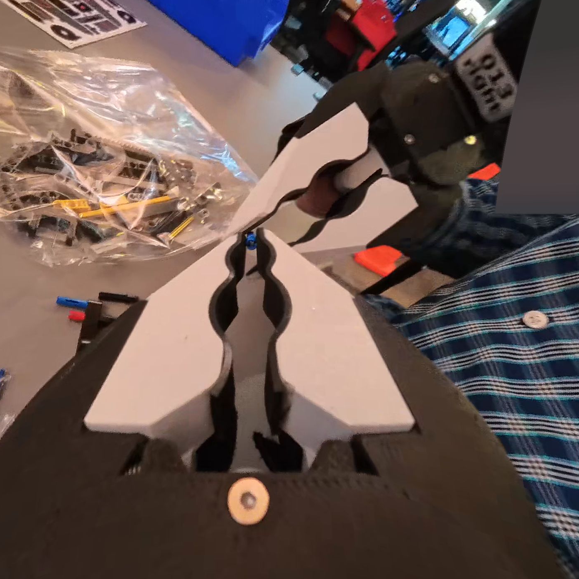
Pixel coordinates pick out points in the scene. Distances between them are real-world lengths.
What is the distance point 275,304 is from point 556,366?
0.571ft

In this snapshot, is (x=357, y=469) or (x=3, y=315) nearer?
(x=357, y=469)

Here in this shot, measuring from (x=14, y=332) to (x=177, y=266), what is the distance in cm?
11.0

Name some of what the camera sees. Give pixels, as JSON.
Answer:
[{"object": "small blue pin", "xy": [250, 240]}]

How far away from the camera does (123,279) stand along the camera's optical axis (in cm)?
21.2

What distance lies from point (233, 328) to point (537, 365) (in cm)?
18.1

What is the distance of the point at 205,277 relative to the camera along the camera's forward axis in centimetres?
10.1

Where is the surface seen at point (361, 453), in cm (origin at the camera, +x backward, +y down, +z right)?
(-6.3, 2.9, 1.2)

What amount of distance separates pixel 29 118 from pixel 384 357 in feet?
0.94

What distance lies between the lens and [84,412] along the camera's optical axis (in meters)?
0.06

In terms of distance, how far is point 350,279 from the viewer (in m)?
1.72

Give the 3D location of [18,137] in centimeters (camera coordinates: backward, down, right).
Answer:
(-20.5, -10.5, -18.8)

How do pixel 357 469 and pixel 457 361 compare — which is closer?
pixel 357 469

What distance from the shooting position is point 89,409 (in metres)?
0.06

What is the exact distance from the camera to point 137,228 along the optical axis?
0.762ft

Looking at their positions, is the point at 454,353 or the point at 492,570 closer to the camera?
the point at 492,570

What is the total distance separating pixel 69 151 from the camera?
220mm

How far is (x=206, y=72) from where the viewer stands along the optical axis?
430mm
